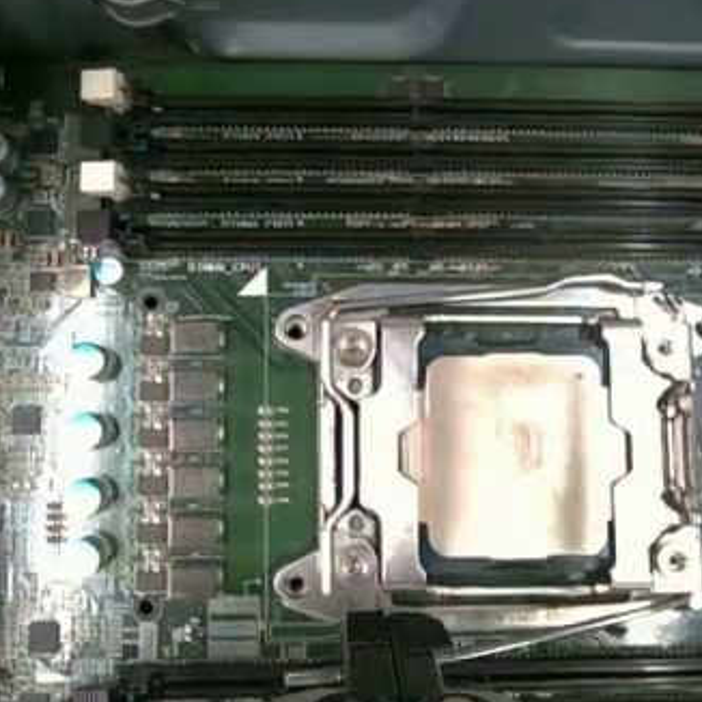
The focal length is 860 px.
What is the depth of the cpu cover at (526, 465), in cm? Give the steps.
Actual size ≈ 8.2 cm
Endpoints: (319, 474), (691, 458)
Apparent size = √((691 − 319)² + (474 − 458)²) = 372 px
Depth = focal length × actual size / apparent size = 860 × 8.2 / 372 = 19.0 cm
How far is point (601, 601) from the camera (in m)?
0.18
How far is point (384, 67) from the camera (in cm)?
19.9
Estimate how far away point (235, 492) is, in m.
0.19
